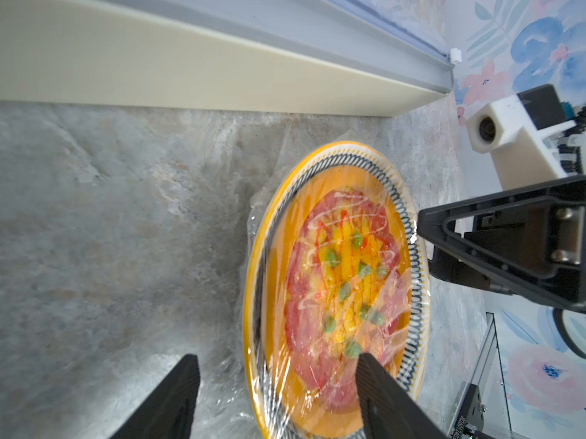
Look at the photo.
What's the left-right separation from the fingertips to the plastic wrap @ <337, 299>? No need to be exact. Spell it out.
thirty-nine millimetres right
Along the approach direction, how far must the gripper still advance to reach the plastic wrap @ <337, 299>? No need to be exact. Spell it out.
sixty-three millimetres
